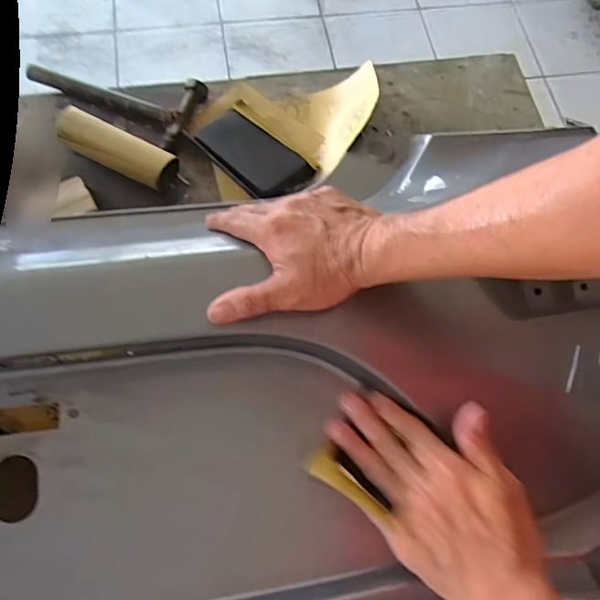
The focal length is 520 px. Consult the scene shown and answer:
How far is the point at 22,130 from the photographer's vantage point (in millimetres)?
633

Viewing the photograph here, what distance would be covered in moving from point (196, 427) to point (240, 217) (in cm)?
18.3

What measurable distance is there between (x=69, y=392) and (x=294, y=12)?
1450mm

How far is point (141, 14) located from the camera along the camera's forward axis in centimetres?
150.5

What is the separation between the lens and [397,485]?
406mm

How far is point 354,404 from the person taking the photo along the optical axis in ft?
1.452

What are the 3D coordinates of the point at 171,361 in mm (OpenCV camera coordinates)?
(-111, 53, 449)

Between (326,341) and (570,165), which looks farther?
(326,341)

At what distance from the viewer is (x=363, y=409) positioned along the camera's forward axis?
0.440 meters

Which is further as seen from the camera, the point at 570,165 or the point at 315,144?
the point at 315,144

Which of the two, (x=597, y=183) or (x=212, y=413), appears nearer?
(x=597, y=183)

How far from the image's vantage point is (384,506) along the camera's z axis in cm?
39.7

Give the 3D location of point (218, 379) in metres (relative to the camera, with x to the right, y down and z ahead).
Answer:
(-0.071, 0.068, 0.451)

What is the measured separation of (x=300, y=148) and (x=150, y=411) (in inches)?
13.94

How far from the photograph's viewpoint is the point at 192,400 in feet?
1.471

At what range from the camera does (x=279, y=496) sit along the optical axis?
0.437m

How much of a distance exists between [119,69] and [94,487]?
1.315 meters

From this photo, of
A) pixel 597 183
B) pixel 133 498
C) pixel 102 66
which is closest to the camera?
pixel 597 183

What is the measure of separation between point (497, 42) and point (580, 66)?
0.813ft

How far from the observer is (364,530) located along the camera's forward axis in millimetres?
423

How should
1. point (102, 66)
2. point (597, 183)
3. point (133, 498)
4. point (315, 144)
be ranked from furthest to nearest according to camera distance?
point (102, 66) → point (315, 144) → point (133, 498) → point (597, 183)

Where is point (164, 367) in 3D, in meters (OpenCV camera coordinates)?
(-0.117, 0.058, 0.449)

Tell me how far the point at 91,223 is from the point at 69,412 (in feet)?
0.587
